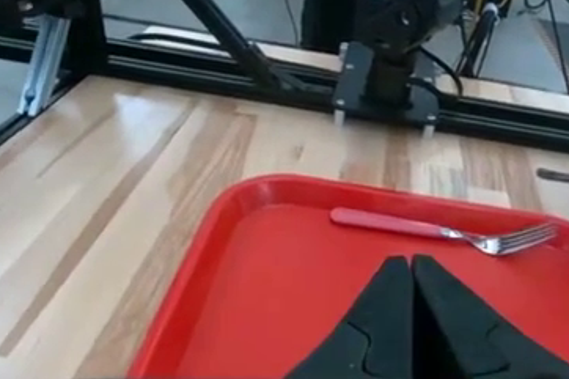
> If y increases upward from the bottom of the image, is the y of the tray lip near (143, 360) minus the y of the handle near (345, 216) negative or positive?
negative
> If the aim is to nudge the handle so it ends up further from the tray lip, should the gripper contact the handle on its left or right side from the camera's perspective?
left
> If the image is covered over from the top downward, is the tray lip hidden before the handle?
no
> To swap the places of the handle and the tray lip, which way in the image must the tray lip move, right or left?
right
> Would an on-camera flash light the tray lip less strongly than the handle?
no
